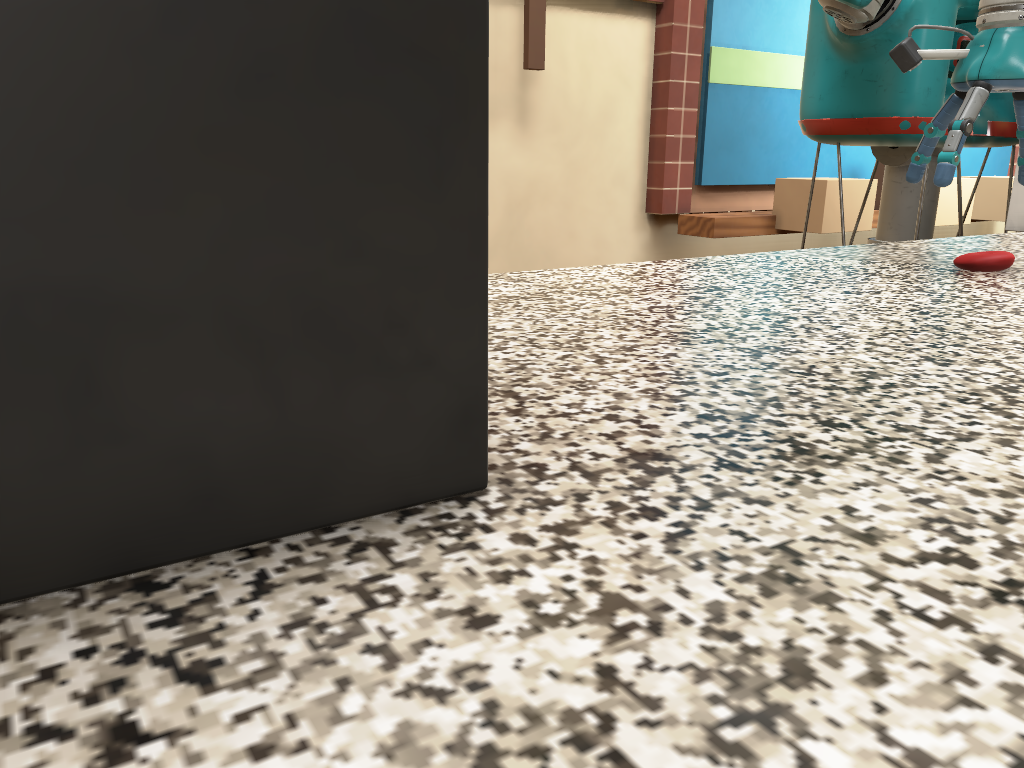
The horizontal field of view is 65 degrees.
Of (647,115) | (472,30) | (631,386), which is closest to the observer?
(472,30)

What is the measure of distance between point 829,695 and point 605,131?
2792mm

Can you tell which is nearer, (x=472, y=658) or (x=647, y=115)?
(x=472, y=658)

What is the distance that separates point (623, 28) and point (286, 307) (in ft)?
9.211

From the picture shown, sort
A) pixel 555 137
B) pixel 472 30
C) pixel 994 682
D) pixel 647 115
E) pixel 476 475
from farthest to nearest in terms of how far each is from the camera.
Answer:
pixel 647 115 > pixel 555 137 > pixel 476 475 > pixel 472 30 > pixel 994 682

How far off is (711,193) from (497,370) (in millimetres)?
2813

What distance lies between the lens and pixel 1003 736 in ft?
0.499

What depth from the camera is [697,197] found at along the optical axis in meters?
2.990

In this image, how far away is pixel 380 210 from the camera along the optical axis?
218 millimetres

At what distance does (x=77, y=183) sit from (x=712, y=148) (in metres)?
2.978

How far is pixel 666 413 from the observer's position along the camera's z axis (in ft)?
1.116

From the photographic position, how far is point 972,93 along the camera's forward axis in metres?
0.720

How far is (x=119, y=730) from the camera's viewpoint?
0.151m

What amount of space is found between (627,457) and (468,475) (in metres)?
0.066

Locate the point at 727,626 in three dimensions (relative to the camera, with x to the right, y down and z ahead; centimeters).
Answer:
(5.0, 5.6, 18.7)

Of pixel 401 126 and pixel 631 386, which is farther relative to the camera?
pixel 631 386

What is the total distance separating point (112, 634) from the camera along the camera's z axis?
0.594 ft

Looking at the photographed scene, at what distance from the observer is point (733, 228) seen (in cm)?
283.2

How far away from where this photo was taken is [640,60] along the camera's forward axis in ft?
9.160

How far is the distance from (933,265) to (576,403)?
626 mm

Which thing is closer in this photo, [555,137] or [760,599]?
[760,599]

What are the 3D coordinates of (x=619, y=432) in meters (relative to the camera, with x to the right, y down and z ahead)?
(0.042, 0.019, 0.316)

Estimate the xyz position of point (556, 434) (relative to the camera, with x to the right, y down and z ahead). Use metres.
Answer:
(0.017, 0.020, 0.313)
